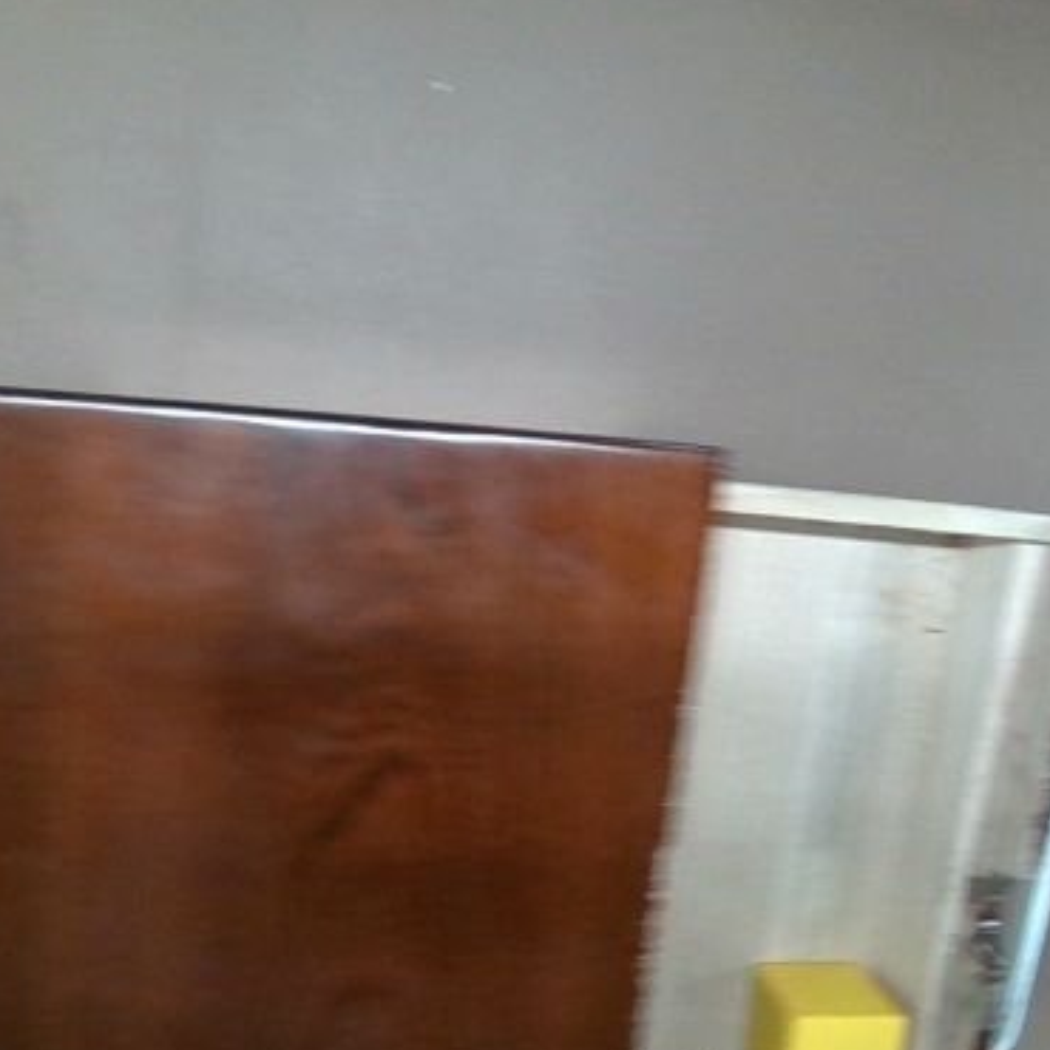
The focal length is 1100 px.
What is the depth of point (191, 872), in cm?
39.6
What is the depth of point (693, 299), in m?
0.55
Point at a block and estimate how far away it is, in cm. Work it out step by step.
Position in the image: (824, 1037)
Opposite edges: (744, 1042), (909, 1042)
Span in pixels = 909 - 744 = 165 px
Actual span: about 7.0 cm
Depth = focal length * actual span / span in pixels = 1100 * 7.0 / 165 = 46.7 cm
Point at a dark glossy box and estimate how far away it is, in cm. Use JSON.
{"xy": [324, 832], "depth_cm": 39.2}
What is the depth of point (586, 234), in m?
0.54
